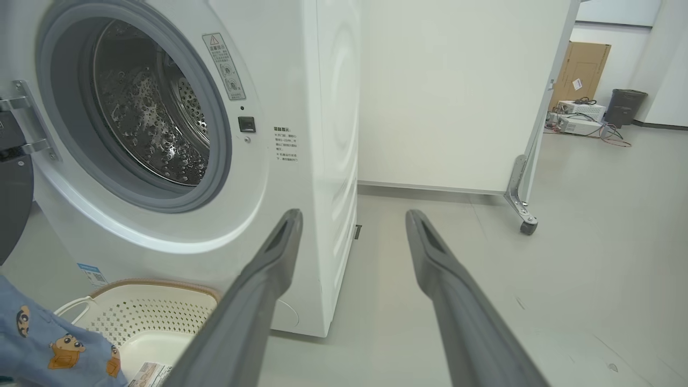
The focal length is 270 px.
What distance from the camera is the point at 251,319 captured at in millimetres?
66

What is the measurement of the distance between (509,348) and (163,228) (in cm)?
56.5

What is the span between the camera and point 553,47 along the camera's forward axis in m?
0.754

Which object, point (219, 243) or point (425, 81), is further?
point (425, 81)

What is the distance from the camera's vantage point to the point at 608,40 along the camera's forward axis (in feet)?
7.798

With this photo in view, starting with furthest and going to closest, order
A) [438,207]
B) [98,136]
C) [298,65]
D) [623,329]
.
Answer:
[438,207] → [623,329] → [98,136] → [298,65]

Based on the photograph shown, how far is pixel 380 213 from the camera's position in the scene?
1076 mm

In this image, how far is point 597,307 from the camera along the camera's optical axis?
2.043 ft

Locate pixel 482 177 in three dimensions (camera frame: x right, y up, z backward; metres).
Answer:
(0.544, 0.142, -1.008)

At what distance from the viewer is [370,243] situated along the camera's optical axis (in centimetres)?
89.7

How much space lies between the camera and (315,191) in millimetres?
372

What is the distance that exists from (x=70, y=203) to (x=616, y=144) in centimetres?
295.8

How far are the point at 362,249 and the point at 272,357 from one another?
1.398ft

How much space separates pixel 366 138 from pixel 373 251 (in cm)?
44.2

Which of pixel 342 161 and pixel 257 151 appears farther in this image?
pixel 342 161

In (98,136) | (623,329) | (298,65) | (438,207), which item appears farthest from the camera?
(438,207)

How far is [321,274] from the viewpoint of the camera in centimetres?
46.3

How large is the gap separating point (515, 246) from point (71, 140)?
1.128 meters

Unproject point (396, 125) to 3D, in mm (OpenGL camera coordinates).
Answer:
(200, 327, -963)

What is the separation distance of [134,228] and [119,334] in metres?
0.251

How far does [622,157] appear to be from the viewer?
1584 mm

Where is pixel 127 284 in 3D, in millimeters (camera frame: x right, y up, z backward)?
(-445, -145, -529)

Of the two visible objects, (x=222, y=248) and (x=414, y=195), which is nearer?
(x=222, y=248)
